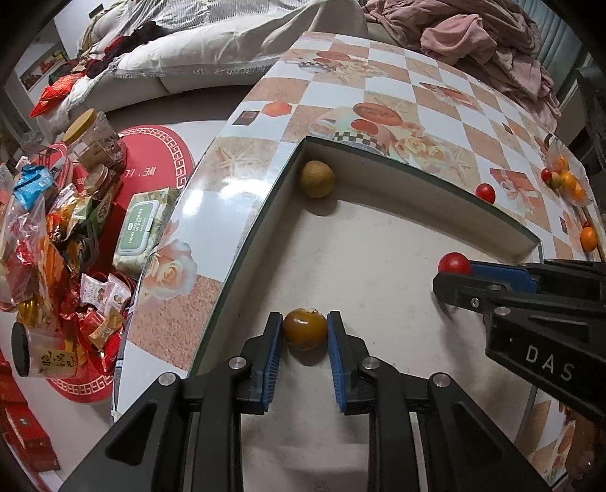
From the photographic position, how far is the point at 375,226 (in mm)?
152

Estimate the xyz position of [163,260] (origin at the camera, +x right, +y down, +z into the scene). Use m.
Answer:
(-0.101, 0.002, 0.145)

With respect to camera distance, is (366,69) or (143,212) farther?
(143,212)

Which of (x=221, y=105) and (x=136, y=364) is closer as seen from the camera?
(x=136, y=364)

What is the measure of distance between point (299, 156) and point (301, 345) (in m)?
0.113

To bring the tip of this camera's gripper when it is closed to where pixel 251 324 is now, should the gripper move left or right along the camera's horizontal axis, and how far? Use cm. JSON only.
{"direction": "left", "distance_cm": 3.1}

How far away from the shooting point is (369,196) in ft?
0.527

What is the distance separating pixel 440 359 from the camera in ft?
0.391

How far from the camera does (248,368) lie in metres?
0.076

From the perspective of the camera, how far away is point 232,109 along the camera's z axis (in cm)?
97.7

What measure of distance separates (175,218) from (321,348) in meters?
0.138

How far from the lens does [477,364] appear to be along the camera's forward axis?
0.116 m

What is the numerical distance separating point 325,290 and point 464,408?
0.324 feet

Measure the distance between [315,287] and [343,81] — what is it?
0.254 metres

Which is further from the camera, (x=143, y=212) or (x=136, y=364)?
(x=143, y=212)

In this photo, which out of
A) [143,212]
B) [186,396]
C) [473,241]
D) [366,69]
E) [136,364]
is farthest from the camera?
[143,212]

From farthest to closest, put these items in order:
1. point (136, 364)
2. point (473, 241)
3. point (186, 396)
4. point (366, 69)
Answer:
point (366, 69) > point (473, 241) > point (136, 364) > point (186, 396)

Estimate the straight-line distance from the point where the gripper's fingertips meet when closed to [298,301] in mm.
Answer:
11

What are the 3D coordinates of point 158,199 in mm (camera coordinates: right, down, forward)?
(-242, -97, 321)

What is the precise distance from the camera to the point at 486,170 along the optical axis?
0.181 metres

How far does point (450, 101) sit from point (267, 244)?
0.323 metres

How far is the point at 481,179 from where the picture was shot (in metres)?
0.176

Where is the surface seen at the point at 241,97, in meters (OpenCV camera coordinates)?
(-0.348, -0.873, 1.012)

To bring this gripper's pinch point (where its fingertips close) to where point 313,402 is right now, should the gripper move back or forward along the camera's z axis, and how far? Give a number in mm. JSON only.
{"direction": "back", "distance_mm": 19}

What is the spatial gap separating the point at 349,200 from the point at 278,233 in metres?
0.055

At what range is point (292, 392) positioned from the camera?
113mm

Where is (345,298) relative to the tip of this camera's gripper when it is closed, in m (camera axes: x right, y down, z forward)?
(0.024, -0.011, 0.003)
